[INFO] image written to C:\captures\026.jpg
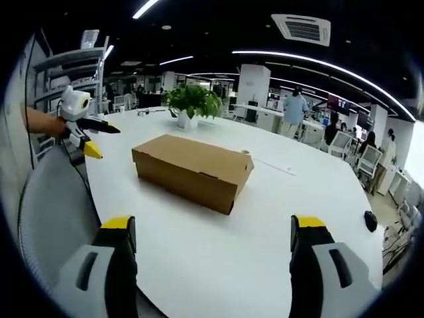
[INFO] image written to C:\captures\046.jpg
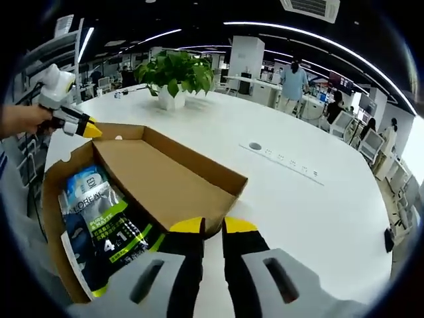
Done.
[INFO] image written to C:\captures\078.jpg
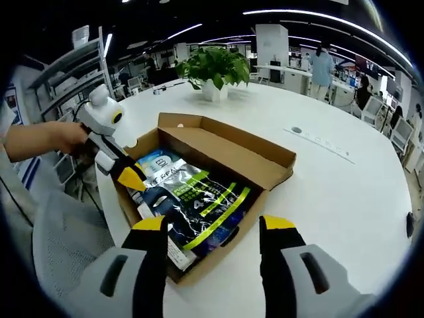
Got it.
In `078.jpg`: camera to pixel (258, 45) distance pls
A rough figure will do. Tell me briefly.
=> From the lens, pixel (258, 45) is about 397 cm away.
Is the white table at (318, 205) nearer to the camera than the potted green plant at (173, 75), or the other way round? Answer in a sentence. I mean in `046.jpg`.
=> From the camera's viewpoint, the closer of the potted green plant at (173, 75) and the white table at (318, 205) is the white table.
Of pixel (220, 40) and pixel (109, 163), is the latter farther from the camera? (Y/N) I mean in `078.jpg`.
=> N
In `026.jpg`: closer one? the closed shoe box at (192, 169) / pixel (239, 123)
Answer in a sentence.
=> The closed shoe box at (192, 169) and pixel (239, 123) differ in depth, and the closer of them is the closed shoe box at (192, 169).
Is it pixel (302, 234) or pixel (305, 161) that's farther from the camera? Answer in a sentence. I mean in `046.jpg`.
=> Seen from the camera, of pixel (302, 234) and pixel (305, 161) the further one is pixel (305, 161).
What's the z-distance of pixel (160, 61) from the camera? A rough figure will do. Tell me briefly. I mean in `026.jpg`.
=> Pixel (160, 61) appears at a camera distance of 487 cm.
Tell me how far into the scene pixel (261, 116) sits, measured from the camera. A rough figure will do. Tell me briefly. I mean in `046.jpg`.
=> Pixel (261, 116) sits 66 cm from the camera.
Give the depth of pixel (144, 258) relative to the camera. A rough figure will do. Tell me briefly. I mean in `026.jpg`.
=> Measured from the camera, pixel (144, 258) is 17 cm away.
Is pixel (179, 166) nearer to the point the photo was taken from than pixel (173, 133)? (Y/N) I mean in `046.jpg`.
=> Y
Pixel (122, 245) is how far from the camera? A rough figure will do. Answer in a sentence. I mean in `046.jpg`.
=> From the look of it, pixel (122, 245) is 10 cm from the camera.
